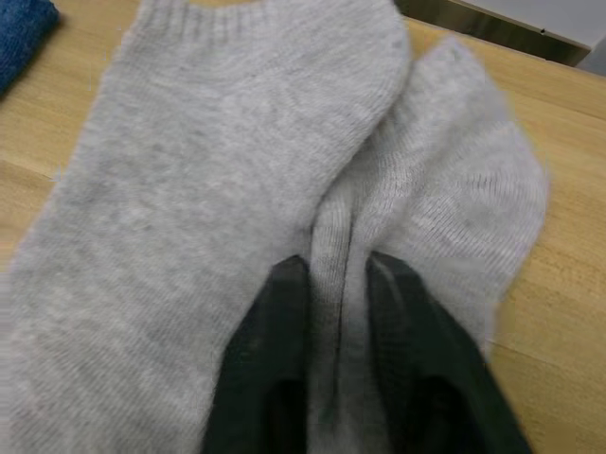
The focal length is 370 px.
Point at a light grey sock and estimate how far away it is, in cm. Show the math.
Location: (442, 189)
Edges: (319, 211), (503, 294)
Size in the image = sqrt((503 - 319)^2 + (294 - 211)^2) = 202 px
Real size ≈ 5.6 cm
Distance from the camera = focal length * real size / size in the image = 370 * 5.6 / 202 = 10.3 cm
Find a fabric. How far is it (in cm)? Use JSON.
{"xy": [26, 19], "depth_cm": 13.1}
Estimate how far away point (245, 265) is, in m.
0.095
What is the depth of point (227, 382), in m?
0.062
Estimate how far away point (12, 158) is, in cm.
12.1
